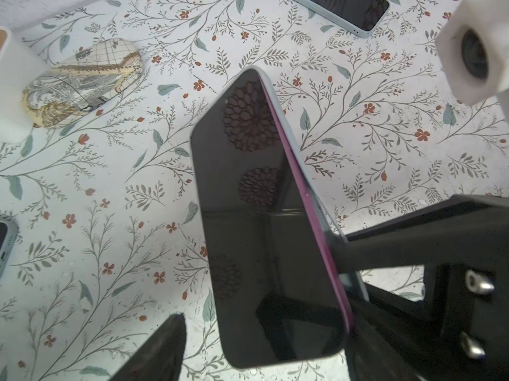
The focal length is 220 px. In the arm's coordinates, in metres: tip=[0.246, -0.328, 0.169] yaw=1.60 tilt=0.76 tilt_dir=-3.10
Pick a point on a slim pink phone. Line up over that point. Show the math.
Slim pink phone: at (283, 313)
Going straight down, the gripper lands at: (267, 319)
Error right in the picture ≈ 0.007 m
Error up in the picture ≈ 0.004 m
Picture right, in the arm's axes = (cos(yaw), sin(yaw)) = (cos(1.60), sin(1.60)) = (-0.029, 1.000)
Picture up, in the arm's axes = (-sin(yaw), cos(yaw)) = (-1.000, -0.029)
Move = error right × picture right + error up × picture up = 0.007 × (-0.029, 1.000) + 0.004 × (-1.000, -0.029) = (-0.004, 0.007) m
Goal = tip + move = (0.246, -0.328) + (-0.004, 0.007) = (0.242, -0.321) m
Distance to move = √((-0.004)² + 0.007²) = 0.008 m
Lined up before the move (within 0.02 m)? 0.008 < 0.02, so yes
